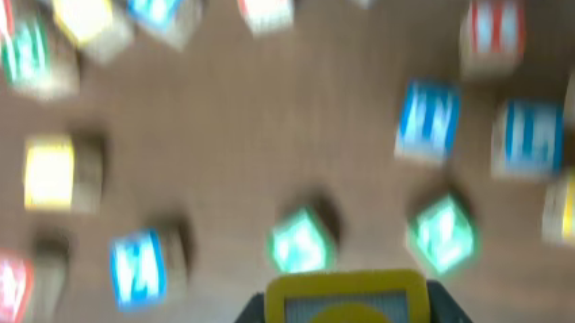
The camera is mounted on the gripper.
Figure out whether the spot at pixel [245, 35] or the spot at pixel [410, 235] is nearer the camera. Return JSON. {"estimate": "spot at pixel [410, 235]"}
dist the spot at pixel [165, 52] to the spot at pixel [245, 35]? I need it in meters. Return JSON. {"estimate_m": 0.056}
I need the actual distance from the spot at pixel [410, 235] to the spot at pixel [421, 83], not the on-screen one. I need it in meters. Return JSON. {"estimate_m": 0.101}
